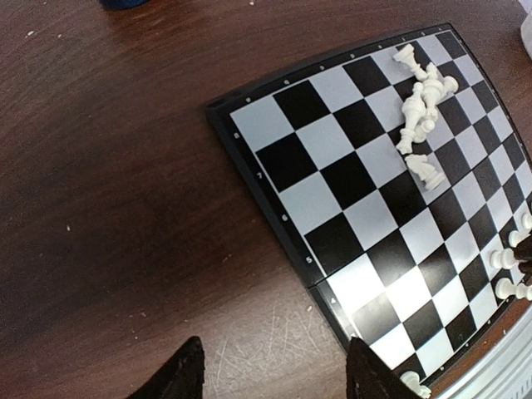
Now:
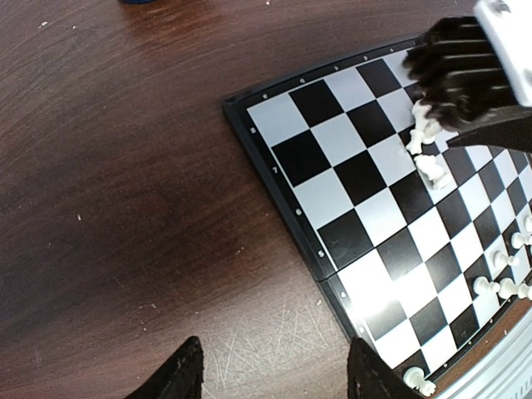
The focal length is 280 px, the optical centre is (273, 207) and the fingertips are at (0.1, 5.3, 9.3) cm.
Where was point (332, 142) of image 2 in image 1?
[319, 145]
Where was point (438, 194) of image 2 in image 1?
[430, 194]
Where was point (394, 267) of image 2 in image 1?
[386, 271]
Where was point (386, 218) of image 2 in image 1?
[376, 221]
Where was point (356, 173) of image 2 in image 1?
[344, 175]
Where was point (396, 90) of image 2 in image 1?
[384, 88]
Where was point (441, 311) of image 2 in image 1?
[436, 314]
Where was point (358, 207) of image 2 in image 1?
[347, 211]
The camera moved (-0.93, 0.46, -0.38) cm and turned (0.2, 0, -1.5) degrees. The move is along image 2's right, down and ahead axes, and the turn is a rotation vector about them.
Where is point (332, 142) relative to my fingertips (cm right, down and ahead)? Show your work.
Match in image 1: (319, 145)
Lens distortion: too large to triangulate
Depth ≈ 19.2 cm
Right of the camera ≈ 4.2 cm
Down from the camera ≈ -4.6 cm
Offset = (right, down, depth) − fingertips = (4.2, -4.6, 19.2) − (0.1, 5.3, 9.3) = (4.1, -9.9, 9.9) cm
Would closing now pinch that exact spot? no
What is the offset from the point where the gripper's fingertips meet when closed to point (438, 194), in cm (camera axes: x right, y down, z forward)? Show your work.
Match in image 1: (430, 194)
Lens distortion: too large to triangulate
Depth ≈ 19.7 cm
Right of the camera ≈ 13.1 cm
Down from the camera ≈ -1.0 cm
Offset = (right, down, depth) − fingertips = (13.1, -1.0, 19.7) − (0.1, 5.3, 9.3) = (13.0, -6.3, 10.4) cm
Would closing now pinch that exact spot? no
